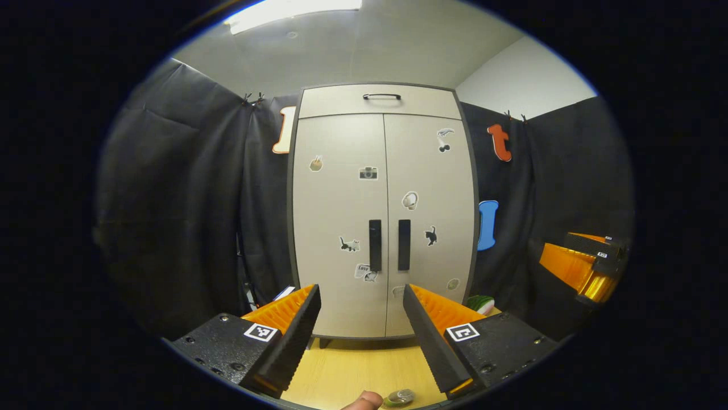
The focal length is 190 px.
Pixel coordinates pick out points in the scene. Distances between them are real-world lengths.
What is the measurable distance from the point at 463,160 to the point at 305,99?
1.691ft

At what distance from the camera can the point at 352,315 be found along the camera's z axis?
44.1cm

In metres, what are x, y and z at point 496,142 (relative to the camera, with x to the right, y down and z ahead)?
(0.747, -0.420, 0.757)

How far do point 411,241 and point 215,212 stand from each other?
0.768 metres

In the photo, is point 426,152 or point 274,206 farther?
point 274,206

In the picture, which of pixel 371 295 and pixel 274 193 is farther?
pixel 274 193

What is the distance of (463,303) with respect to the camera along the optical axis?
1.409 ft

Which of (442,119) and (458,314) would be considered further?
(442,119)

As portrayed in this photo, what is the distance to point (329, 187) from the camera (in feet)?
1.462

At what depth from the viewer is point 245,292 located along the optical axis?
761mm

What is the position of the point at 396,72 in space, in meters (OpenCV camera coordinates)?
(0.429, -2.000, 1.713)

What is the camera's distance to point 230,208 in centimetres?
68.9

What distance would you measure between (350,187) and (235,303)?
0.878 meters

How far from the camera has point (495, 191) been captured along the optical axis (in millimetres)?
780

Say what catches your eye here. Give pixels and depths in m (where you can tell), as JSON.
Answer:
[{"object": "cabinet", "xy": [384, 216], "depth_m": 0.438}, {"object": "tabletop", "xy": [364, 370]}, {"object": "thin handle", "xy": [381, 96], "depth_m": 0.445}, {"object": "coaster", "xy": [388, 403]}]

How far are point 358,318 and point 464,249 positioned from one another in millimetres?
375

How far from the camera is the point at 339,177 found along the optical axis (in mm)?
444

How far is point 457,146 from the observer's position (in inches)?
16.81
